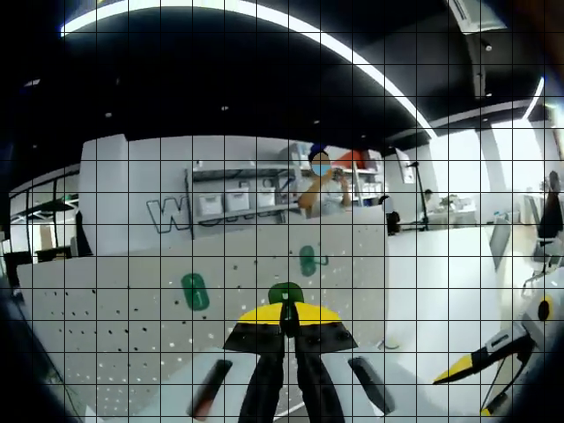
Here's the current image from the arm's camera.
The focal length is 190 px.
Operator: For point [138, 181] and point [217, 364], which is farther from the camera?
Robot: Point [138, 181]
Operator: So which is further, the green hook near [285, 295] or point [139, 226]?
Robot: Point [139, 226]
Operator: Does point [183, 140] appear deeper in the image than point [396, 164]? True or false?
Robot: False
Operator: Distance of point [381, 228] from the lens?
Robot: 1.2 ft
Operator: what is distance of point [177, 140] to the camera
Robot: 7.6 ft
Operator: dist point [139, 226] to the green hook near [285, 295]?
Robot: 8.9 ft
